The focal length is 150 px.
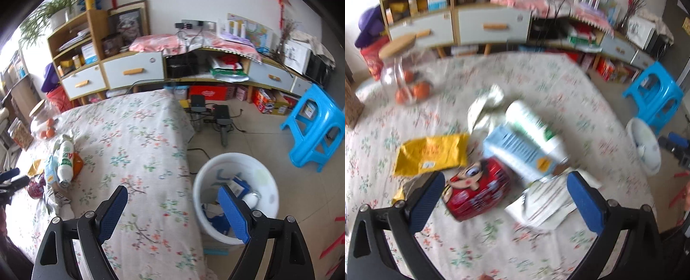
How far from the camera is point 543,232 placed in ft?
0.574

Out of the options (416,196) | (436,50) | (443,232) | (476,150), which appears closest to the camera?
(416,196)

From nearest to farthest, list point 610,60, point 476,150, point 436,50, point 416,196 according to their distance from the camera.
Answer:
1. point 416,196
2. point 476,150
3. point 436,50
4. point 610,60

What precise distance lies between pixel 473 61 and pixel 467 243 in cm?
38.4

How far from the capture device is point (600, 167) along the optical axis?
23.6 centimetres

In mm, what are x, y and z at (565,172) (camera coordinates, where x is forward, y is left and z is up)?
(170, -58, -40)

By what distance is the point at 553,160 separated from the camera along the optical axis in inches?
6.91

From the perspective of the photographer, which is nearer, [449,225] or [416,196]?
[416,196]

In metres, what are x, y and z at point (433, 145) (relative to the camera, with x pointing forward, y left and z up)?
(0.198, 0.127, -0.010)

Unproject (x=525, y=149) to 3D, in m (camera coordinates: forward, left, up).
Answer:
(0.175, -0.009, -0.011)

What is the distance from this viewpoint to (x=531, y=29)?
0.623 meters

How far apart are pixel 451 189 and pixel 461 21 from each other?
0.734m

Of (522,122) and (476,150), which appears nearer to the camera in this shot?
(522,122)

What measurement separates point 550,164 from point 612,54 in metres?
1.190

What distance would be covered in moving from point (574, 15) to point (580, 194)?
91.3cm

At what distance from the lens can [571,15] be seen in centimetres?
55.2

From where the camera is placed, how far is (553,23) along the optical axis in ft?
1.963

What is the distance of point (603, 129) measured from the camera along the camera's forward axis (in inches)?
11.05

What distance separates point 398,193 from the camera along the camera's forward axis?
0.478 feet

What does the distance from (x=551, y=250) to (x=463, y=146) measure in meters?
0.204

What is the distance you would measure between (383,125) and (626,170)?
51.4 cm

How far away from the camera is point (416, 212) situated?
59 mm

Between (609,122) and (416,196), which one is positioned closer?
(416,196)
